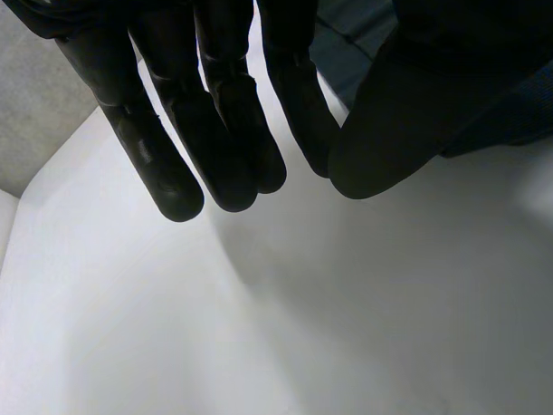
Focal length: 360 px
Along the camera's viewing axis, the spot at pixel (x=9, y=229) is 48.9 cm out.
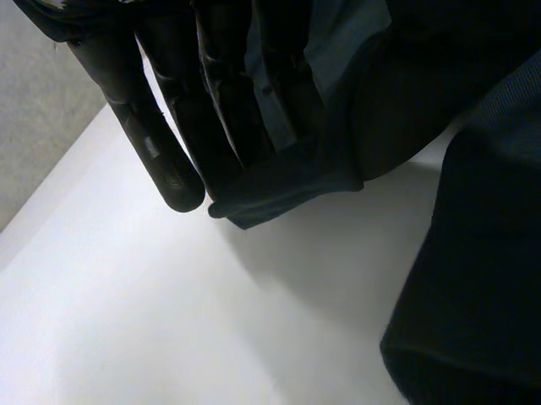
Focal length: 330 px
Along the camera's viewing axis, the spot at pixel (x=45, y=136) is 51.5 cm out.
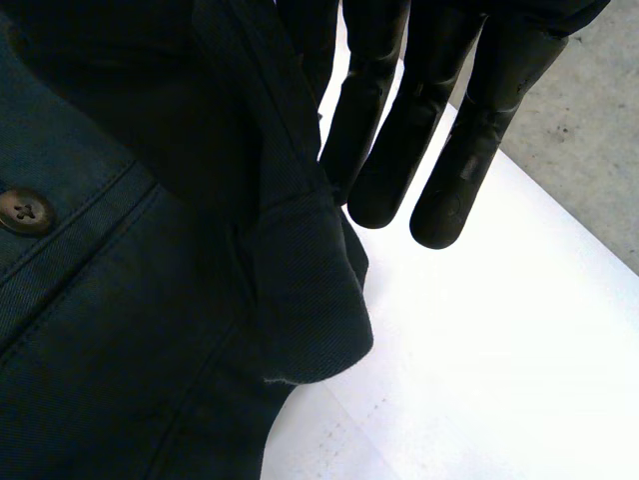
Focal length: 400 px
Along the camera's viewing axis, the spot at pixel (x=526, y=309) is 34.0 cm out.
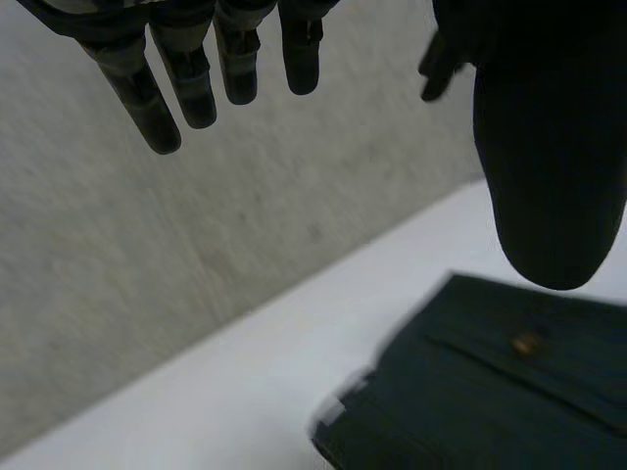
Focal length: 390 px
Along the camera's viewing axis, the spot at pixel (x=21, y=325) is 48.4 cm out.
